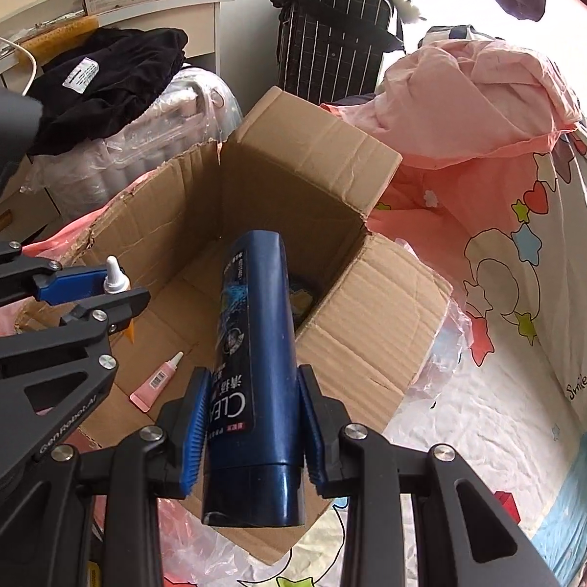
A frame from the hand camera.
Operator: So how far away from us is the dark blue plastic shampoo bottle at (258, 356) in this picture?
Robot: About 10.1 cm from the camera.
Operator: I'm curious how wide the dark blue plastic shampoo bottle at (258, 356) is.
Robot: About 3.1 cm.
